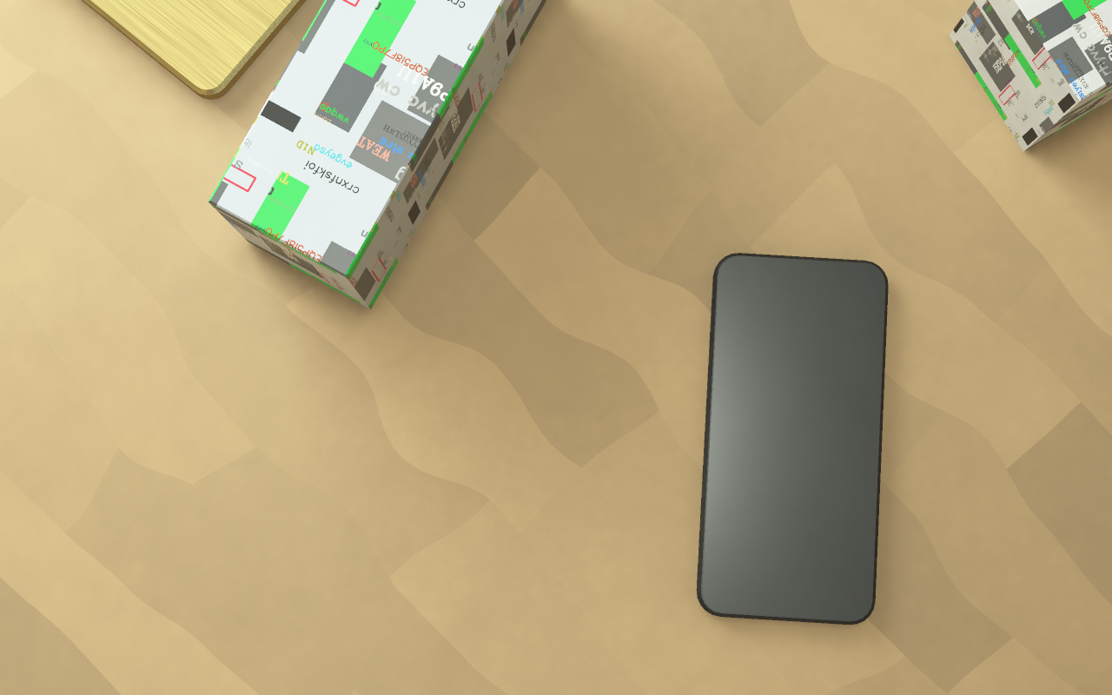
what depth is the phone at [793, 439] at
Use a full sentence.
The photo places the phone at [793, 439] at a depth of 810 mm.
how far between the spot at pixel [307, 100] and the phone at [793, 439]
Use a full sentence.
The direct distance between the spot at pixel [307, 100] and the phone at [793, 439] works out to 257 mm.
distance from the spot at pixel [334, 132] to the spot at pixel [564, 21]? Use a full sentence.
The distance separating the spot at pixel [334, 132] and the spot at pixel [564, 21] is roughly 152 mm.
